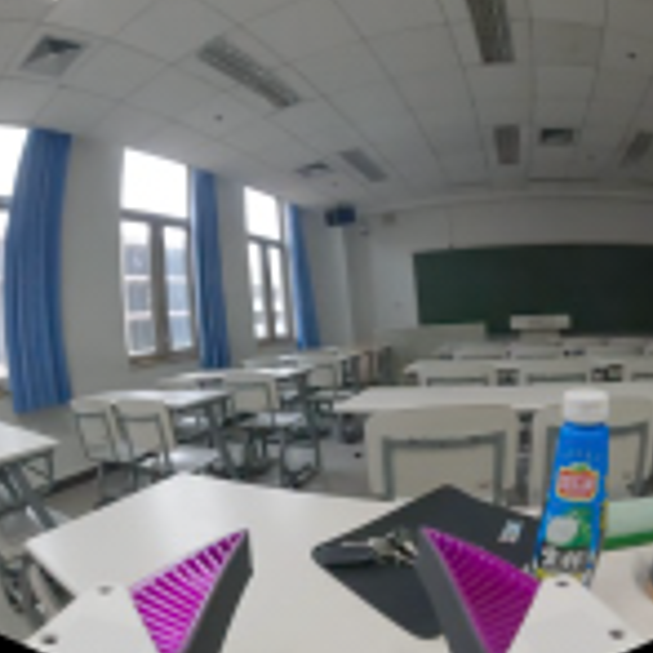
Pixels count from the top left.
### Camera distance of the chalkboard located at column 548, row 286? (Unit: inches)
Roughly 216.9 inches.

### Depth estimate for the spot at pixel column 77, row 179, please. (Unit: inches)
Roughly 109.5 inches.

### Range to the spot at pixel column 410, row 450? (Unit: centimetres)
Roughly 106.5 centimetres.

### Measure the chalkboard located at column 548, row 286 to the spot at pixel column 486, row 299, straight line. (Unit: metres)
Roughly 1.085 metres.

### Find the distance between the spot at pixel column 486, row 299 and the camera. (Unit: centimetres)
Roughly 592.7 centimetres.

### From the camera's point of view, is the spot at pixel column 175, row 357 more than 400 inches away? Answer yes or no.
No.

